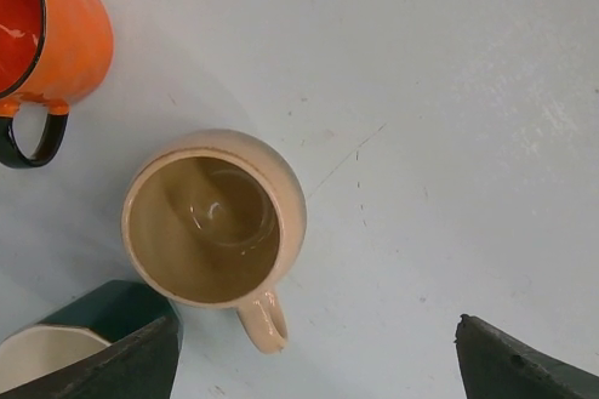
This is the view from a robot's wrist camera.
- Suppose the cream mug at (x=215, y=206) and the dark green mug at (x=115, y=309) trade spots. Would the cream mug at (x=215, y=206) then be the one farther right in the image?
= no
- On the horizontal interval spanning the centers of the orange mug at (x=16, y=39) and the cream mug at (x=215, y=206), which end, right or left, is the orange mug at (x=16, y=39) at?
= left
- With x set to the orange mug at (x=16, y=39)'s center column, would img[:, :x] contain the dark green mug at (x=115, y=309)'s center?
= no
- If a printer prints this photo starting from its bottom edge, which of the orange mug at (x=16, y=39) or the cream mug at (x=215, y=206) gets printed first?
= the cream mug
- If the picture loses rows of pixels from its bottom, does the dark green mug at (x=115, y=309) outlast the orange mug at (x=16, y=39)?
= no
